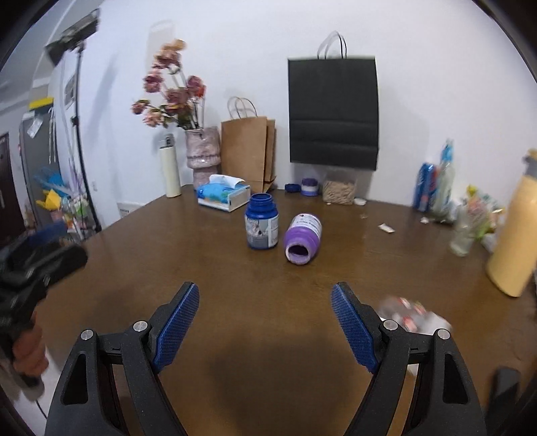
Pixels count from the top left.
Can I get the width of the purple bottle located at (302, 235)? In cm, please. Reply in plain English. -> The real width of the purple bottle located at (302, 235) is roughly 5.9 cm.
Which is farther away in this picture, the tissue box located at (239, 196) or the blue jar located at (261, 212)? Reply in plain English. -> Of the tissue box located at (239, 196) and the blue jar located at (261, 212), the one farther from the camera is the tissue box.
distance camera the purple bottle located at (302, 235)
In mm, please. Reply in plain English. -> Seen from the camera, the purple bottle located at (302, 235) lies at a depth of 325 mm.
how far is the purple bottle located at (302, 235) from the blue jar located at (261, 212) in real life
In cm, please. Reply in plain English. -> A string stretched from the blue jar located at (261, 212) to the purple bottle located at (302, 235) would measure 8.5 cm.
